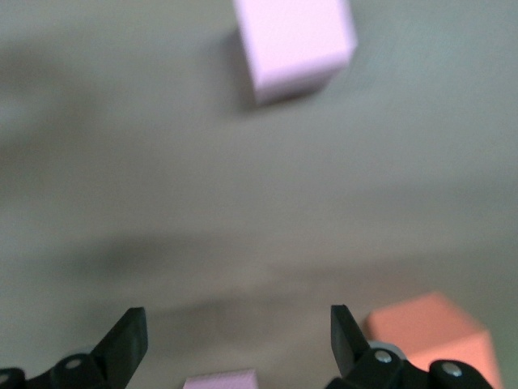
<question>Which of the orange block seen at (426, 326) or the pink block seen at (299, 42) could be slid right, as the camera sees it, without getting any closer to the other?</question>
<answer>the orange block</answer>
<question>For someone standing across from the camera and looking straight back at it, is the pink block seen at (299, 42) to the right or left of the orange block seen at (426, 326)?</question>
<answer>right</answer>
